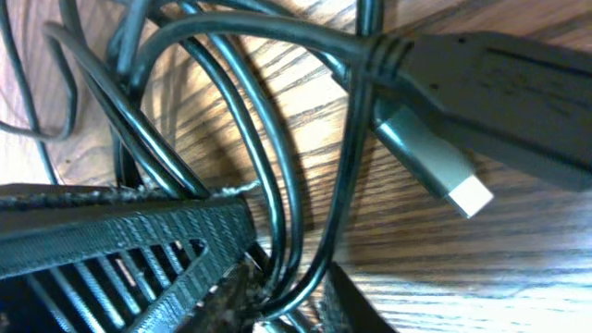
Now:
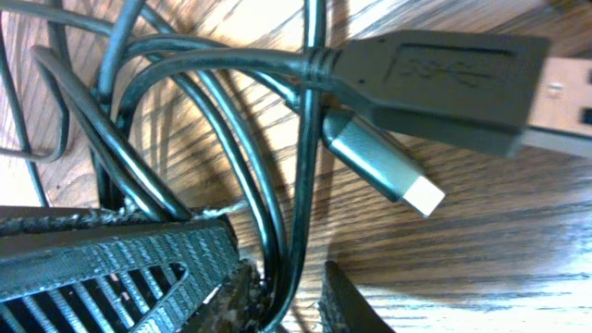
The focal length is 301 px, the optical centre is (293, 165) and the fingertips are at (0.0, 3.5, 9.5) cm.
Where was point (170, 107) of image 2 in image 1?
[183, 69]
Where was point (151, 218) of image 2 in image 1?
[170, 196]
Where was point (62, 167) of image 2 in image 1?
[70, 141]
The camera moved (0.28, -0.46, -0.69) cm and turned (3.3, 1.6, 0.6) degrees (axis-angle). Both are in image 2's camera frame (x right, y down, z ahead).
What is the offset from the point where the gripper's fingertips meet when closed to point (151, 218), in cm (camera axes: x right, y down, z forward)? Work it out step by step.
In image 1: (170, 196)
Lens distortion: small
Without the rotation = (170, 196) rotated by (-3.3, -1.6, -0.6) degrees = (159, 215)
Shift in x = 159 − 151 = 8 px, too small to triangulate
Depth ≈ 8.6 cm
Right of the camera = (x − centre x) × depth / focal length = (151 − 293) × 8.6 / 301 = -4.1 cm
Down from the camera = (y − centre y) × depth / focal length = (218 − 165) × 8.6 / 301 = 1.5 cm
From the fingertips = (right, down, depth) − fingertips = (-4.1, 1.5, 8.6) − (0.0, 3.5, 9.5) = (-4.1, -2.0, -0.9) cm
Would closing now pinch that exact spot? no
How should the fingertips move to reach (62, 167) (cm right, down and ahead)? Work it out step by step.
In image 1: (70, 141)
Lens distortion: small
Without the rotation = (70, 141) rotated by (-3.3, -1.6, -0.6) degrees = (57, 160)
Shift in y = 160 − 167 = -7 px, too small to triangulate
Depth ≈ 18.2 cm
Right of the camera ≈ -14.1 cm
Down from the camera ≈ 0.2 cm
From the fingertips = (right, down, depth) − fingertips = (-14.1, 0.2, 18.2) − (0.0, 3.5, 9.5) = (-14.1, -3.3, 8.7) cm
Would closing now pinch that exact spot? no
